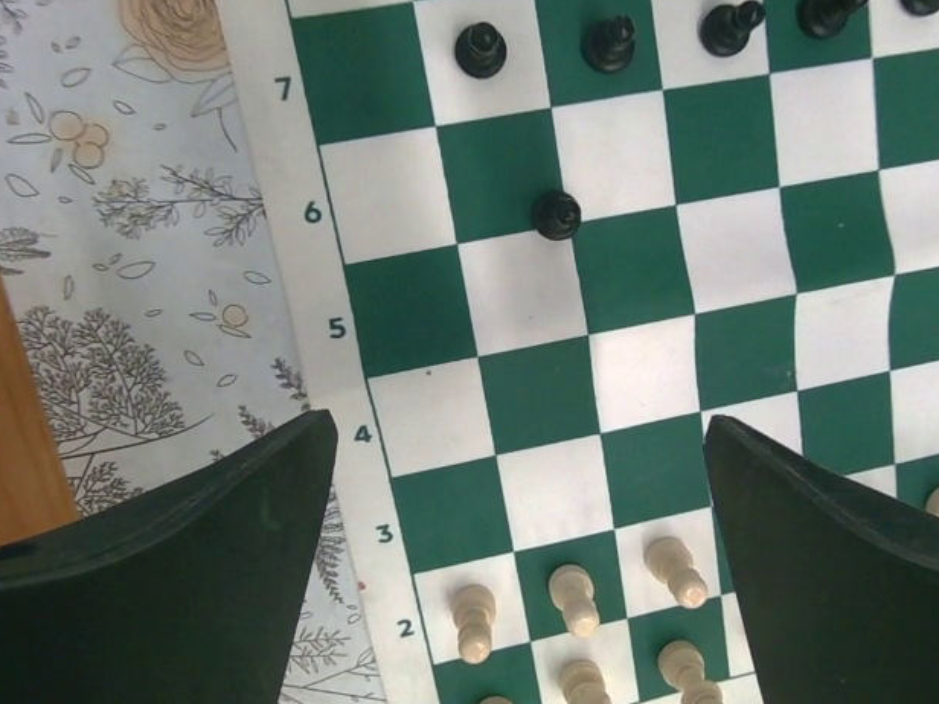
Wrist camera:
* **measured depth of the board seen at (279, 201) (millimeters):** 202
* **end effector lateral offset to the board seen at (279, 201) (millimeters; count left as positive):** 76
